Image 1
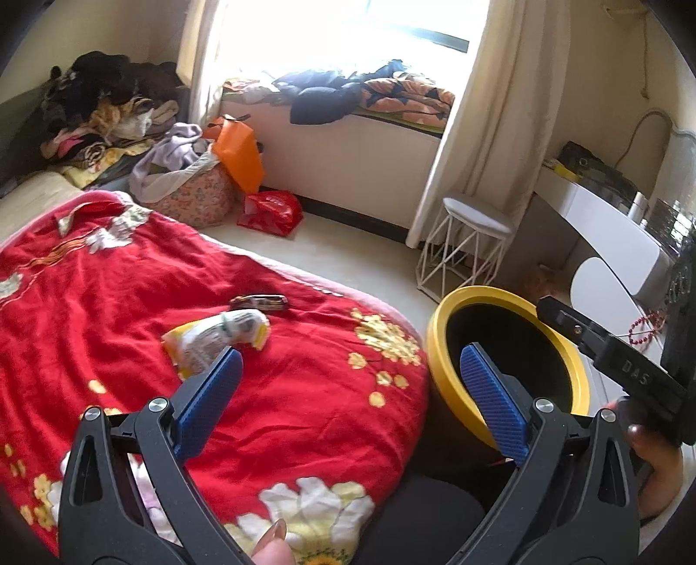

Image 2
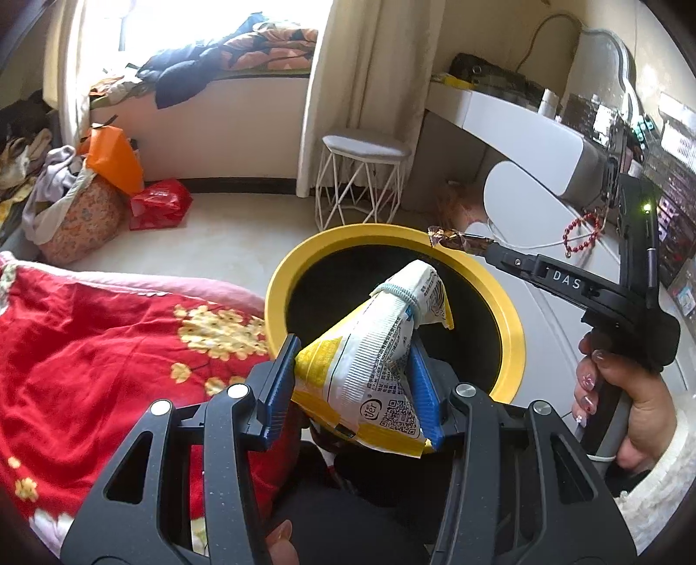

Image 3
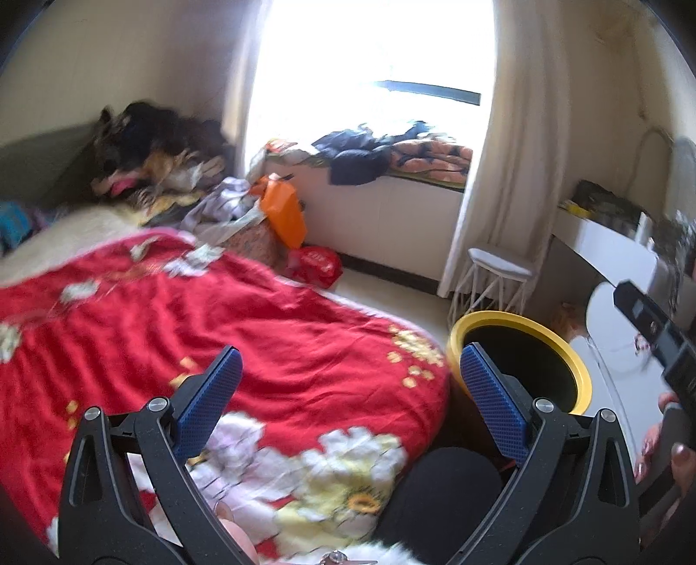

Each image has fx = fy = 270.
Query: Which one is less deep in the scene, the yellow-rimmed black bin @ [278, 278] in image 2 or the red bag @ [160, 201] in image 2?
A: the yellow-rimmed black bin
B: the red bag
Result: A
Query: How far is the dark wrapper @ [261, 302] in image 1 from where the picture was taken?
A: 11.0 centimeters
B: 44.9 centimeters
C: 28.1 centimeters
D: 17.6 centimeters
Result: C
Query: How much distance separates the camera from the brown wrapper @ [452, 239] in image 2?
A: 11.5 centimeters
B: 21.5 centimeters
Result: B
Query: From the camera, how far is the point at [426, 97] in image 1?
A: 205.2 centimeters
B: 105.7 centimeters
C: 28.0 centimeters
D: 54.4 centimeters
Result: B
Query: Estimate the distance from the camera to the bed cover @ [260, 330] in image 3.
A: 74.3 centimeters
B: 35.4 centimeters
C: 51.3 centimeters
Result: B
